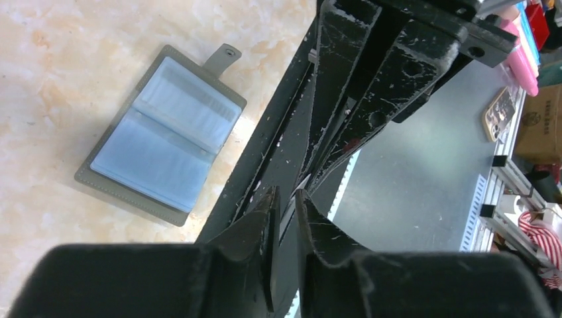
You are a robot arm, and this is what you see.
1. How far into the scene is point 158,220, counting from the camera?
28.8 cm
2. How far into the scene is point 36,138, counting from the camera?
23.9 cm
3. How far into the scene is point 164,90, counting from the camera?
28.3 cm
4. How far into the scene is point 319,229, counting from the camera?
9.0 cm
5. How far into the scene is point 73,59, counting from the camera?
25.3 cm
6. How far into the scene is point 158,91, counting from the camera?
28.0 cm
